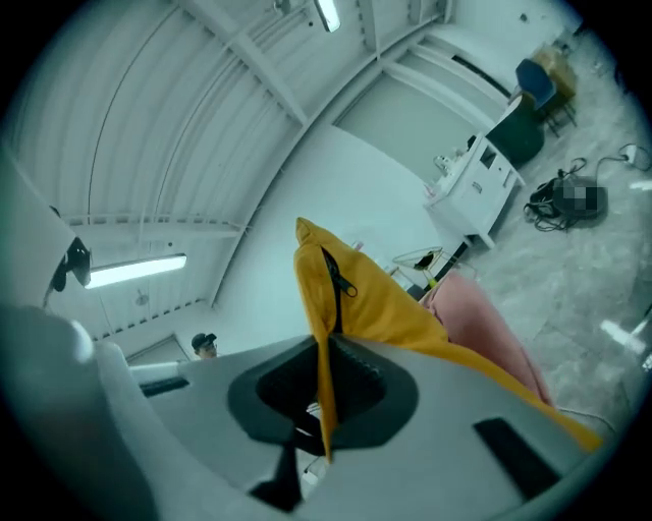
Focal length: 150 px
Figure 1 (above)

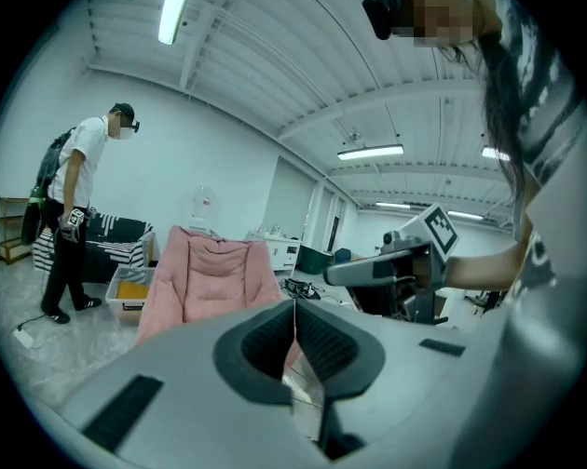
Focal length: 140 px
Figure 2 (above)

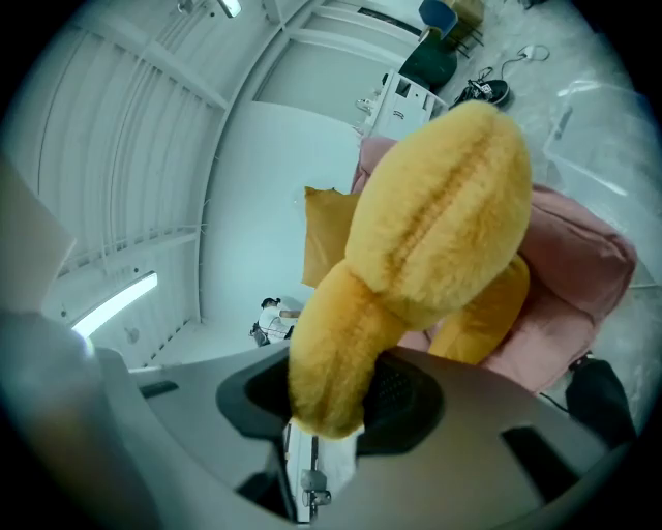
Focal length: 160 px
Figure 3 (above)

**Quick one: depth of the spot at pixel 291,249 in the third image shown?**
about 7.1 feet

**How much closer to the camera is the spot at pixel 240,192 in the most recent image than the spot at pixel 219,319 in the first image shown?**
2.5 feet

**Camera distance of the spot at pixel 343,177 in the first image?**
about 6.1 feet

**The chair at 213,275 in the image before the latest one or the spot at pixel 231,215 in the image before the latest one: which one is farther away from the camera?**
the spot at pixel 231,215 in the image before the latest one

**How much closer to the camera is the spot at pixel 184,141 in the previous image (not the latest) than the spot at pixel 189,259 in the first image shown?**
1.2 feet

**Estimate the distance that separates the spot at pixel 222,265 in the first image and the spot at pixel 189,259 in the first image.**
about 1.9 feet

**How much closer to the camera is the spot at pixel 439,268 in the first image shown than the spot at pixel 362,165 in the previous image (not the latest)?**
4.3 feet

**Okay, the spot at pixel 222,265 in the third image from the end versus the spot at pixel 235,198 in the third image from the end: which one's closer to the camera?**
the spot at pixel 235,198 in the third image from the end

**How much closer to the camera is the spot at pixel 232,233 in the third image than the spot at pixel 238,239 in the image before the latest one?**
1.2 feet

